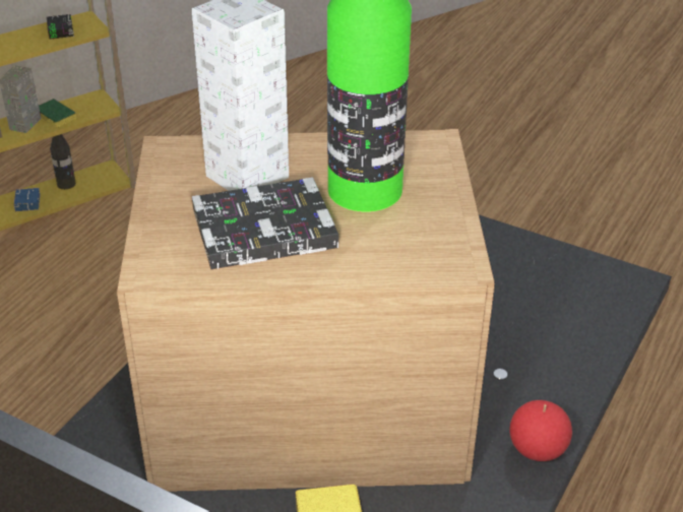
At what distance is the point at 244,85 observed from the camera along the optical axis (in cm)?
119.0

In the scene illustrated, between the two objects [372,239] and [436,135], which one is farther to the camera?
[436,135]

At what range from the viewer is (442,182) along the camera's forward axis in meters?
1.311

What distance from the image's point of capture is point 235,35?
114.5 centimetres

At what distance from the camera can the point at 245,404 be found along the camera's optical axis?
1262 mm

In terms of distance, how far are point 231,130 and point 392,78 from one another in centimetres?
19.5

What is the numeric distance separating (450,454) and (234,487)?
0.268m

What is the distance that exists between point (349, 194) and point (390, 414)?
260 millimetres

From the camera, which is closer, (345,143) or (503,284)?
(345,143)

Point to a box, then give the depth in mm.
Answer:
(242,91), 1192 mm

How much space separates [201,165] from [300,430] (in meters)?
0.340

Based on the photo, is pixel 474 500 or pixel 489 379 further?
pixel 489 379

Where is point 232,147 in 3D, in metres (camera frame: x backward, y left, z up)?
(-1.245, 0.124, 0.122)

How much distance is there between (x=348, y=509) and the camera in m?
1.287

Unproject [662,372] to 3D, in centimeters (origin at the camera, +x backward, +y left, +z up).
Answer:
(-284.6, -81.9, -29.7)

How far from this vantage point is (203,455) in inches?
51.71

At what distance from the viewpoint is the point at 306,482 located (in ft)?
4.435

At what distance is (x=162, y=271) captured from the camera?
1.179 metres
